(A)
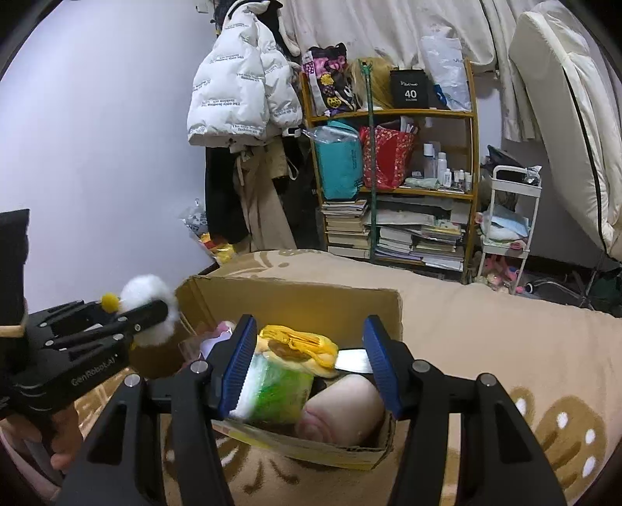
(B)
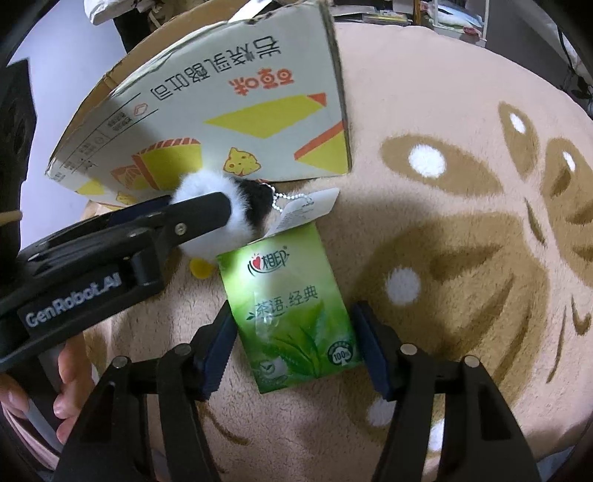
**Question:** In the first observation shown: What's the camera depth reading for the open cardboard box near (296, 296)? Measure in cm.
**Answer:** 24.3 cm

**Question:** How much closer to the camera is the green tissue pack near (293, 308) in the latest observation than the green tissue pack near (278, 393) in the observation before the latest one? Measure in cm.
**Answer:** 6.3 cm

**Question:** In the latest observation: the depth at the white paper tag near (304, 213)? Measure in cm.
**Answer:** 12.8 cm

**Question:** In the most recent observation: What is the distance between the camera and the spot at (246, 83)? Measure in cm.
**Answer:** 7.2 cm

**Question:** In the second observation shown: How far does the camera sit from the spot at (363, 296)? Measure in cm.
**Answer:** 12.0 cm

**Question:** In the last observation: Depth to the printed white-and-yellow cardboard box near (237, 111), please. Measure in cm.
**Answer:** 8.8 cm

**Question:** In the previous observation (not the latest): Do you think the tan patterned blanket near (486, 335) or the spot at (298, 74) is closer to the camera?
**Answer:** The tan patterned blanket near (486, 335)

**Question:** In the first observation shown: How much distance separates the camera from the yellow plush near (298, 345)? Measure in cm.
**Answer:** 21.0 cm

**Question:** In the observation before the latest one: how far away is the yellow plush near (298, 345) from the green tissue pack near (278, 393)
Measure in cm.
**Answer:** 5.5 cm

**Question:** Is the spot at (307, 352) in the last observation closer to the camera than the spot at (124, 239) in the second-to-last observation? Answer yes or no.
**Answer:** Yes

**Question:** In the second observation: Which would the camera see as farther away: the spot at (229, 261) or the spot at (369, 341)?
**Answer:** The spot at (229, 261)

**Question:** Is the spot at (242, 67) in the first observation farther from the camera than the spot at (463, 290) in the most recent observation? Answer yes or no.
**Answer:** Yes

